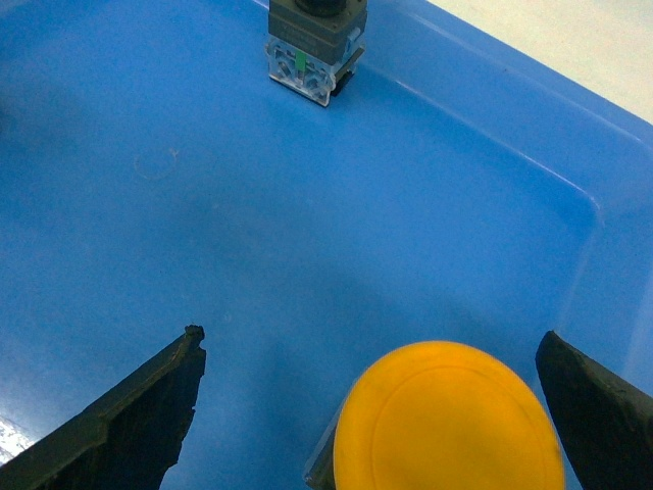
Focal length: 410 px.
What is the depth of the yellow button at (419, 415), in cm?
7.1
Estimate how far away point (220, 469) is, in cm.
12.4
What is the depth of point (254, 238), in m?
0.159
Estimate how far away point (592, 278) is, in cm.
16.7
